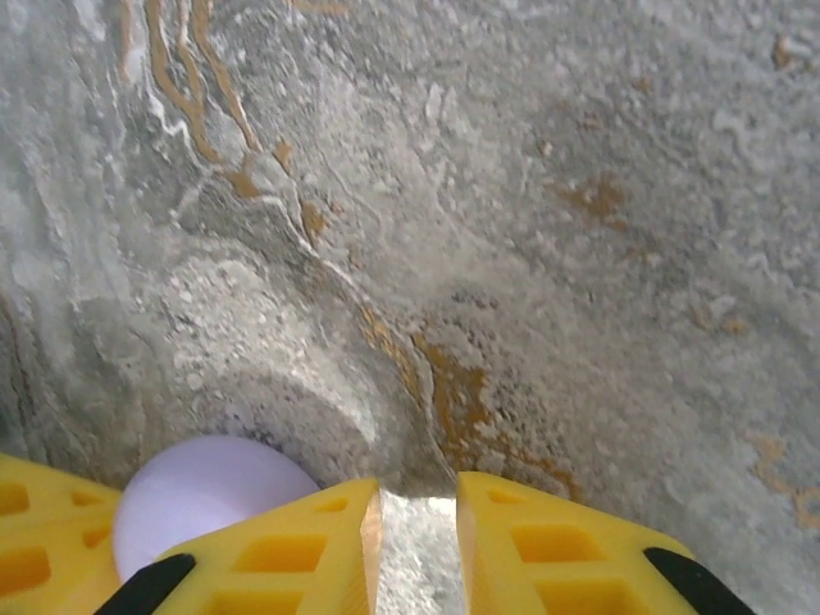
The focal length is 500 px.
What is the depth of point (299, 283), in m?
0.09
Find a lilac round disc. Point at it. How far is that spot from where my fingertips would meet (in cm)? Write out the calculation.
Where the fingertips would meet: pixel (417, 497), depth ≈ 9.4 cm
Lilac round disc: pixel (209, 483), depth ≈ 9.3 cm
Ahead = object depth - fingertip depth = 9.3 - 9.4 = -0.1 cm
Right of the fingertips ≈ -3.9 cm
Down from the fingertips ≈ -0.2 cm
Straight-line distance = √(ahead² + right² + down²) = √((-0.1)² + (-3.9)² + (-0.2)²) = 3.9 cm
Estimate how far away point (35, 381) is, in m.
0.12
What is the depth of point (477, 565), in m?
0.07
